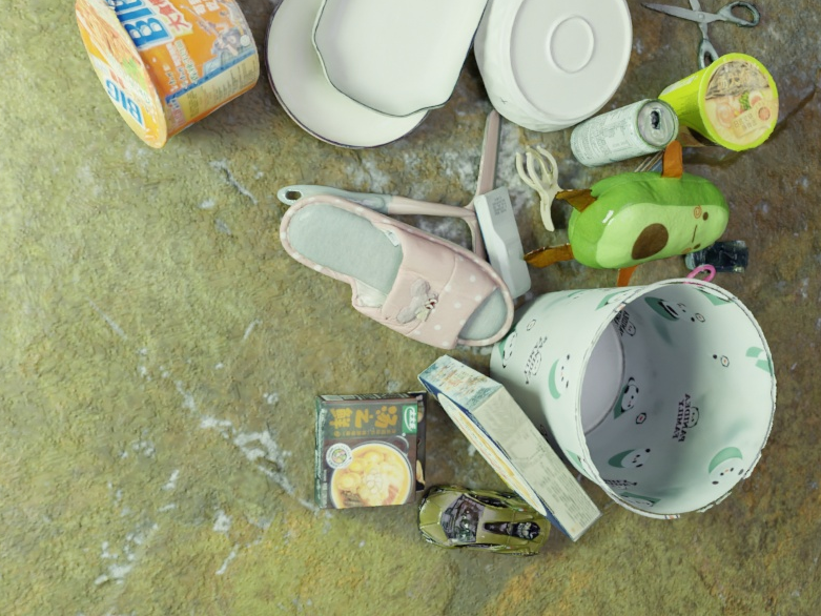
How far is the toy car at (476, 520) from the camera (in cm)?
108.3
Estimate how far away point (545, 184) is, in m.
1.103
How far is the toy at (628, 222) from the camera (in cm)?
108.1
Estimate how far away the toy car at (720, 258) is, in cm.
121.8
